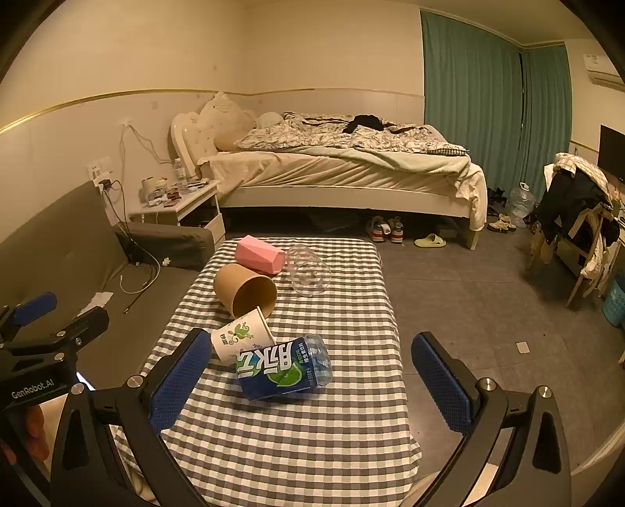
depth of the checked table seen at column 304, row 429
Measure in centimetres. Roughly is fine. Answer in JSON.
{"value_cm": 24}

Estimate the distance that separates the pink cup seen at column 259, row 253 and the checked table seen at column 304, row 429. Measure in centimetres. Roughly is fine. Answer in JSON.
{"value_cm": 34}

Estimate how far the spot at pixel column 315, row 192 lies from the cut blue-labelled bottle seen at column 283, row 368 in the physical scene. Measure in centimetres. Roughly is fine. Answer in JSON.
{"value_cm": 131}

In terms of distance from the camera, by what margin does the cut blue-labelled bottle seen at column 283, row 368 exceed the spot at pixel column 428, row 348, in centimetres? Roughly is fine. Answer in JSON.
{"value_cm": 16}

When you look at this photo, can you tell me which of the two, the spot at pixel column 114, row 307 or the pink cup seen at column 259, row 253, is positioned farther away from the camera that took it? Answer in JSON.
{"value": "spot at pixel column 114, row 307"}

Give me the range from the camera to the spot at pixel column 315, row 192. Measure in centimetres. Roughly is fine. Answer in JSON.
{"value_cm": 144}

Depth reading at the spot at pixel column 168, row 373, in centimetres? Roughly is fine. Answer in JSON.
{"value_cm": 7}

The spot at pixel column 207, row 220 or the spot at pixel column 177, row 377: which one is farther away from the camera? Answer in JSON.
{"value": "spot at pixel column 207, row 220"}

